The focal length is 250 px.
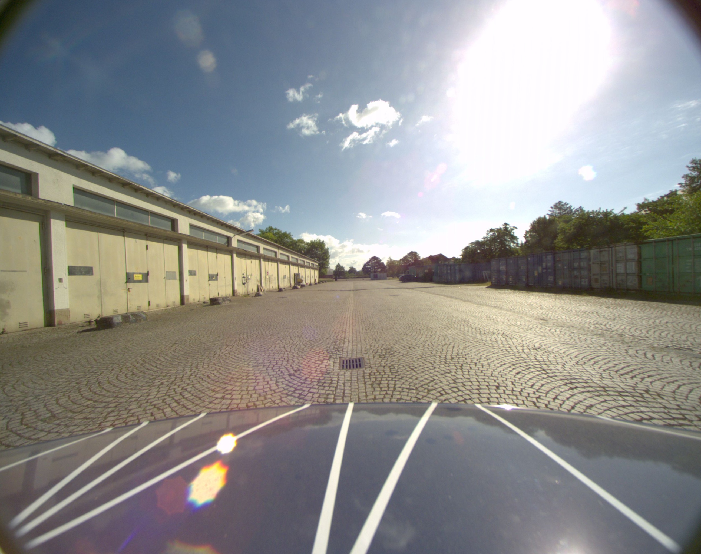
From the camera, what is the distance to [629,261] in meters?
12.4

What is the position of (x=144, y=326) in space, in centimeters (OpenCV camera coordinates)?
(-712, 158, 845)

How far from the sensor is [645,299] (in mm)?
10836

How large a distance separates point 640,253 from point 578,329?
945cm

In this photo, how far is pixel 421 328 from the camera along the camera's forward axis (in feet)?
24.4

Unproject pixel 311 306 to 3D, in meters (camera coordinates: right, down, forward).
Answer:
(-2.19, 1.47, 13.56)

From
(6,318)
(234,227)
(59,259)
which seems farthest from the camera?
(234,227)

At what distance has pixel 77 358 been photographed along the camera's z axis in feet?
16.9

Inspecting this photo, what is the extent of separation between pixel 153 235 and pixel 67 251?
3.63m

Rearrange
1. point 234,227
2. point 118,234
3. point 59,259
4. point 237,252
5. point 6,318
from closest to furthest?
point 6,318 < point 59,259 < point 118,234 < point 234,227 < point 237,252

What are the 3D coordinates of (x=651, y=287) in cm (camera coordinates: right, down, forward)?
(1405, 37, 1156)

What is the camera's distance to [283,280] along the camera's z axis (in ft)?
111

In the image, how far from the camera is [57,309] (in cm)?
796

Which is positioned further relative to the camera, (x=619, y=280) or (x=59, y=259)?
(x=619, y=280)

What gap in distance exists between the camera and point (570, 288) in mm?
15770

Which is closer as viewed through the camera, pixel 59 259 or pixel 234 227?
pixel 59 259

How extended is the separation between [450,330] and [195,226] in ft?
50.9

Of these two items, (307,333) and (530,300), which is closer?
(307,333)

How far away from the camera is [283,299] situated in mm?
17686

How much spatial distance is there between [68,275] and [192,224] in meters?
7.15

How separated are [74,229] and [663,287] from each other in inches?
947

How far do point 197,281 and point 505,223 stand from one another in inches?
2762

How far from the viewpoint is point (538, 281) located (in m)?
18.5
